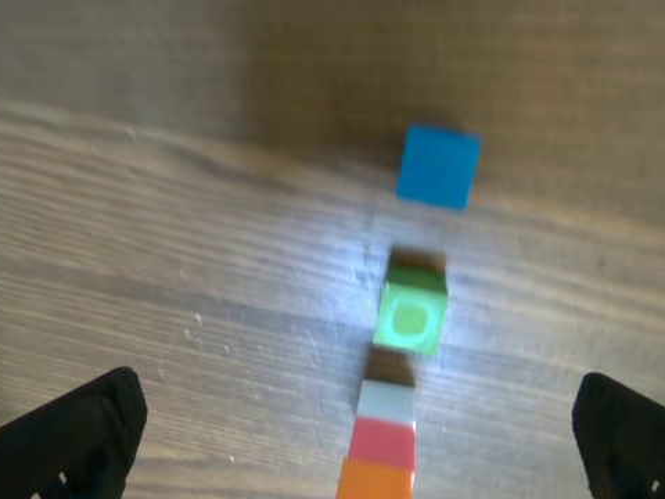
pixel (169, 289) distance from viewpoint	22.0 centimetres
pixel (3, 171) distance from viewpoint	21.9 centimetres
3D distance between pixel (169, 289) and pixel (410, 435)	12.9 centimetres
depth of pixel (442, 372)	20.9 centimetres
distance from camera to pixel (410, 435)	18.3 centimetres
